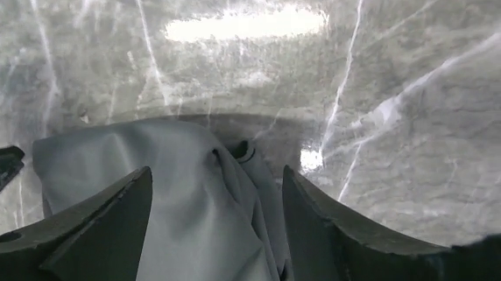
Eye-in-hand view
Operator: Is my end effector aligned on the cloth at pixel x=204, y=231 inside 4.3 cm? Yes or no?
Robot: no
